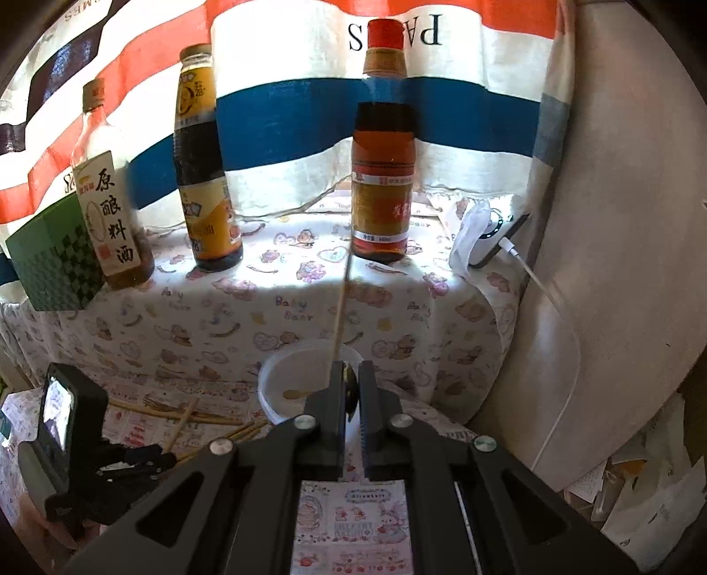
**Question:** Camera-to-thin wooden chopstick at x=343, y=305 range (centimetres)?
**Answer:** 26.4

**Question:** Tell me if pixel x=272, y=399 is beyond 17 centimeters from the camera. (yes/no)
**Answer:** Yes

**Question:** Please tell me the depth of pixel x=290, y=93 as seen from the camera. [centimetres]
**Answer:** 15.1

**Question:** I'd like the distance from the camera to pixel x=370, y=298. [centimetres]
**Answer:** 26.2

